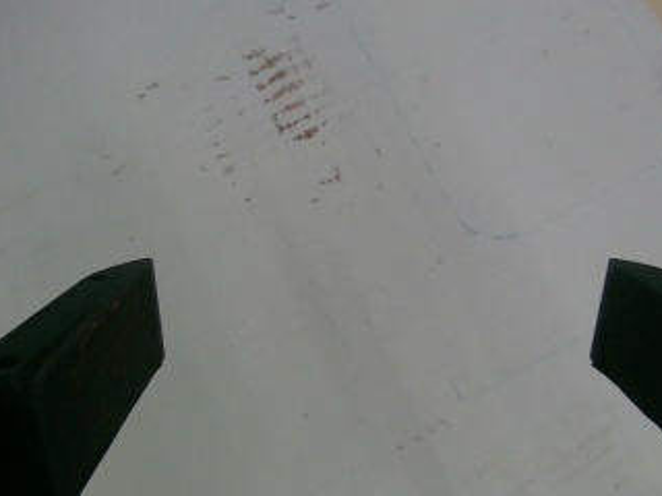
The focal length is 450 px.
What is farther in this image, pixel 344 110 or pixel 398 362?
pixel 344 110

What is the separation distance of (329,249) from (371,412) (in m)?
0.10

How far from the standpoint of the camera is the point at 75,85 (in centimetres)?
28.9

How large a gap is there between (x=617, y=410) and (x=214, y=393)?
0.24m

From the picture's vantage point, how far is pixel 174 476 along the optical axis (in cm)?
25.0

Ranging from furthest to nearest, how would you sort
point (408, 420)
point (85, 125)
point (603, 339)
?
1. point (85, 125)
2. point (408, 420)
3. point (603, 339)

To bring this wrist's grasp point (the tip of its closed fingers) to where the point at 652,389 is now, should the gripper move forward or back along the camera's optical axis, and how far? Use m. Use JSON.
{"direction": "back", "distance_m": 0.032}

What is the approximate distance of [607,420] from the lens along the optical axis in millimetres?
266

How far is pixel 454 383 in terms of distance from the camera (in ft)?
0.87

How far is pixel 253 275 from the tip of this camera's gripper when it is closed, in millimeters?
169

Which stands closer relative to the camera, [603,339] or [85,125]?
[603,339]

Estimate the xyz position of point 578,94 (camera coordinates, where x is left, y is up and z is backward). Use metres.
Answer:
(-0.170, 0.106, -0.306)

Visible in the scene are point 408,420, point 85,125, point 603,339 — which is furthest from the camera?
point 85,125

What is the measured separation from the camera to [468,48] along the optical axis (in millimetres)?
307

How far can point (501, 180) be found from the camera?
11.45 inches

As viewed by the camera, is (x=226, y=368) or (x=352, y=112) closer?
(x=226, y=368)

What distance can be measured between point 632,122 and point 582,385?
0.591 ft

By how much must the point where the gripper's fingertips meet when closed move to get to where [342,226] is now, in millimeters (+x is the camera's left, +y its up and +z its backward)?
(2, 20, -168)

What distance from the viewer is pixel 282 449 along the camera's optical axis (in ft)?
0.84

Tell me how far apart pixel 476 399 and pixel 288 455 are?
0.11 m

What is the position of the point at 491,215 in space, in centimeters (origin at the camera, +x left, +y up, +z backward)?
(-10.2, 2.0, -28.6)

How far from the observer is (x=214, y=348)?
263mm

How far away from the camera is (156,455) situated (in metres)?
0.25

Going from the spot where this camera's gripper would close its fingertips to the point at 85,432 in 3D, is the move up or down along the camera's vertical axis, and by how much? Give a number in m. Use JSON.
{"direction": "down", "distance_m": 0.021}

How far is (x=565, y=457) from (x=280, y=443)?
0.548ft

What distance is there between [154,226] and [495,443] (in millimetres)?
241

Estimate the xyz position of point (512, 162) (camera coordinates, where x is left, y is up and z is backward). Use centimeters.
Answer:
(-11.9, 5.6, -29.4)
